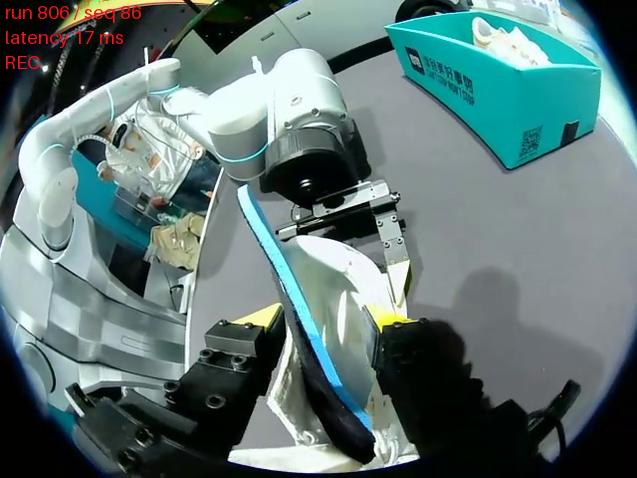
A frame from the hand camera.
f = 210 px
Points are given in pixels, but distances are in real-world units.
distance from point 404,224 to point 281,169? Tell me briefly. I get 154 mm.
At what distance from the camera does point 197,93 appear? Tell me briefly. 346 mm or so.
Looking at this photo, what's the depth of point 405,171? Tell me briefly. About 266 mm from the camera.
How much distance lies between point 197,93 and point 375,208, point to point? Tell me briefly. They're about 475 mm apart.
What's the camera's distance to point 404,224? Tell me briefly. Point 404,224 sits about 232 mm away.
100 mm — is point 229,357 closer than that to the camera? yep
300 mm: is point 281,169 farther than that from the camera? nope
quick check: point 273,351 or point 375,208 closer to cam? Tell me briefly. Should be point 273,351.
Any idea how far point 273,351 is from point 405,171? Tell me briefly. 263 mm
